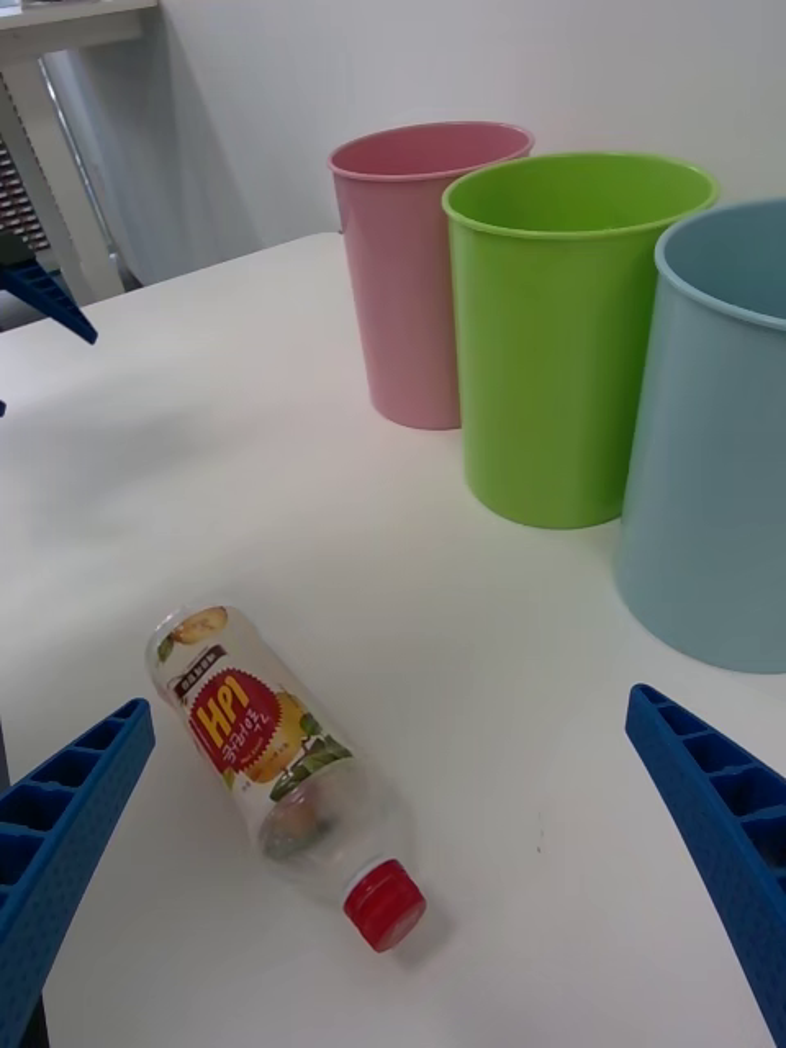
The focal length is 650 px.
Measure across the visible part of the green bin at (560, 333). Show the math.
Real size ≈ 27.2 cm
Edge pixels: (576, 154), (606, 521)
Size in pixels = √((606 − 576)² + (521 − 154)²) = 368 px
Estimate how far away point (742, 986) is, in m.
0.277
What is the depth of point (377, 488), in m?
0.552
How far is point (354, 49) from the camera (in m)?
0.851
